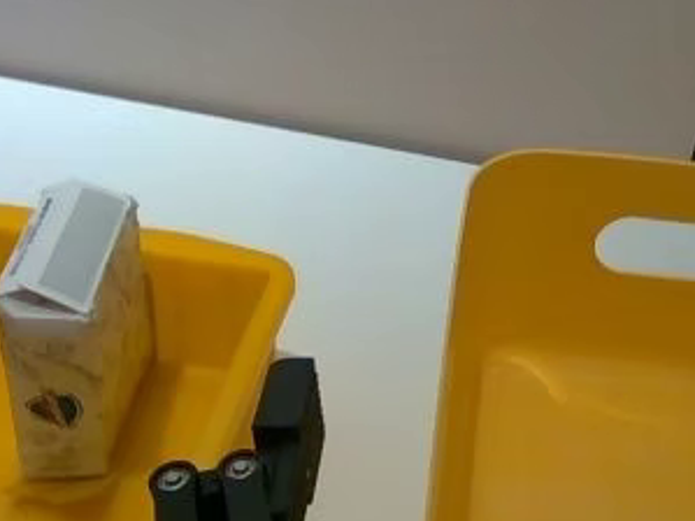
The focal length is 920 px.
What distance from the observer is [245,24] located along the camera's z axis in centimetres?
54.2

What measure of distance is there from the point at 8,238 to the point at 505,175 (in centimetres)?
20.8

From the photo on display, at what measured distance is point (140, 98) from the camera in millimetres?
597

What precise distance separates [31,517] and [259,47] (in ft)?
0.964

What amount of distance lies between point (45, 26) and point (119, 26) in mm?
49

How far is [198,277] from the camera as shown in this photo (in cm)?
38.9

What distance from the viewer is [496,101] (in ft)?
1.744

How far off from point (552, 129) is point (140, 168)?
239 millimetres

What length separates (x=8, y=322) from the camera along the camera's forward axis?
319mm

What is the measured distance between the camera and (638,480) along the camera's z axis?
0.391m

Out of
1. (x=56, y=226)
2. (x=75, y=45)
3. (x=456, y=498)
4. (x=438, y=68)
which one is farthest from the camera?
(x=75, y=45)

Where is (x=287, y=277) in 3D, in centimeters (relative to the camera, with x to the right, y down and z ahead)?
(-2.3, 0.7, 37.5)

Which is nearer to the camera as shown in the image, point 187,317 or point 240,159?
point 187,317

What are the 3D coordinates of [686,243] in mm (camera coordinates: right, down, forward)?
(188, -10, 486)

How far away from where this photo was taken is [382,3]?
0.509 meters

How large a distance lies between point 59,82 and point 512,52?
0.290 meters

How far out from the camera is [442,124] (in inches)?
21.80

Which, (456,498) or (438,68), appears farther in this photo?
(438,68)

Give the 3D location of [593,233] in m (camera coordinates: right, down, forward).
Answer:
(0.107, -0.012, 0.387)

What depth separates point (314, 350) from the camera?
44.4 centimetres

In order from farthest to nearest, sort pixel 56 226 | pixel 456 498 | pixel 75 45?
1. pixel 75 45
2. pixel 456 498
3. pixel 56 226

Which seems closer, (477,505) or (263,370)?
(263,370)

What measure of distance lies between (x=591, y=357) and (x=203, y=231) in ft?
0.706
